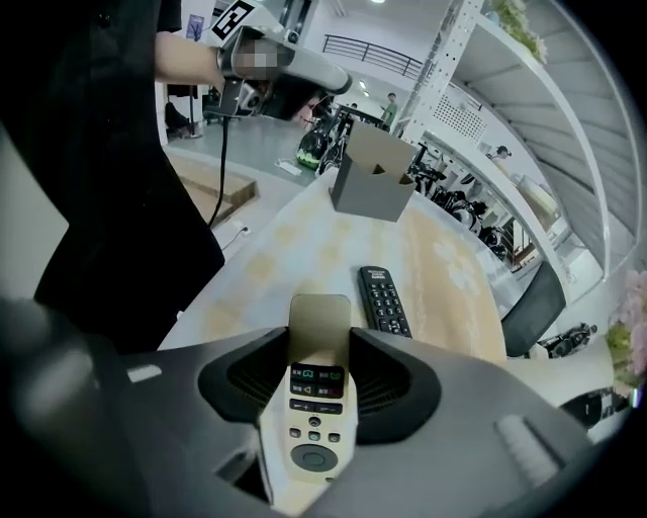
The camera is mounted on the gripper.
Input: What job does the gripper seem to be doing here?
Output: It seems to be handling a remote control, perhaps to put it in the open box or on the table.
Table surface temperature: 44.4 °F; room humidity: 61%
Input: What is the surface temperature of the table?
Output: The table's surface temperature is 44.4 °F.
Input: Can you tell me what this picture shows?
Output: A fisheye view from a gripper shows its jaws around a cream remote above a table with a patterned cover, where a black remote and an open grey box sit, with a person holding another device on the left and a curved white staircase on the right.
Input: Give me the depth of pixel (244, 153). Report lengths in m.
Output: 1.503
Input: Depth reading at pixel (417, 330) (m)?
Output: 0.182
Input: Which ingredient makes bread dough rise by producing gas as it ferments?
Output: Yeast
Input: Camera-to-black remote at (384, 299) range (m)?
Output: 0.173
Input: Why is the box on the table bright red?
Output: The box on the table is actually grey, not red.
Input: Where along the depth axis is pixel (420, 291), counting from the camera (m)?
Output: 0.229
